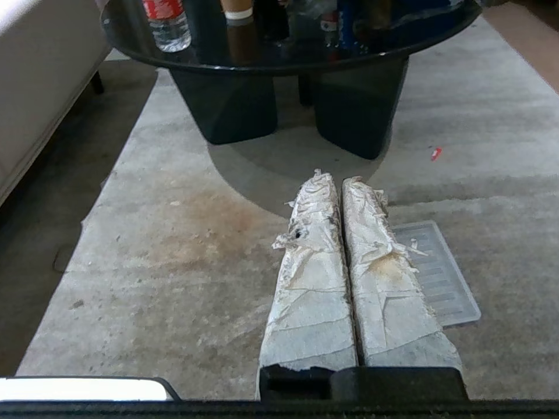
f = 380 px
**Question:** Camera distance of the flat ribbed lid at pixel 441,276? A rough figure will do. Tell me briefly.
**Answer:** Somewhere near 32 inches.

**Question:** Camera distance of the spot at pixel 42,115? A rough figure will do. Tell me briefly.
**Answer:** Somewhere near 43 inches.

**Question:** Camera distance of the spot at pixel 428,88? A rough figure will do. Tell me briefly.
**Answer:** Somewhere near 54 inches.

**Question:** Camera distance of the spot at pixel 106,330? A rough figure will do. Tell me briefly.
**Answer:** Somewhere near 33 inches.

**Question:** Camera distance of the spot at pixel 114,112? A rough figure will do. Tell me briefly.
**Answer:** Somewhere near 58 inches.

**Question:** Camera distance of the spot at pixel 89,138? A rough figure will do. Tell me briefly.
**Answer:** Somewhere near 53 inches.

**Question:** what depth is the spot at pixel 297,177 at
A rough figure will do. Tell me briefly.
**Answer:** Maybe 43 inches.

